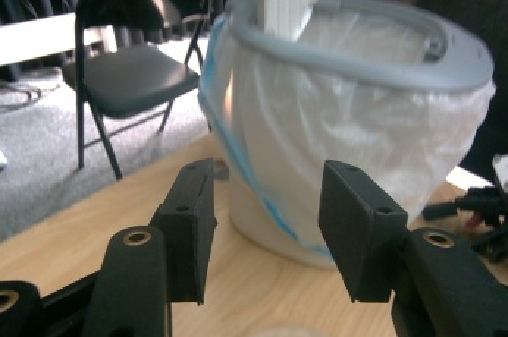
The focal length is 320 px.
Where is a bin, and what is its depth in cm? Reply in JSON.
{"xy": [339, 123], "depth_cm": 22.4}
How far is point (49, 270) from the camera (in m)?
0.352
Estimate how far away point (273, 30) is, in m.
0.246
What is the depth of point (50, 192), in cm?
121.1
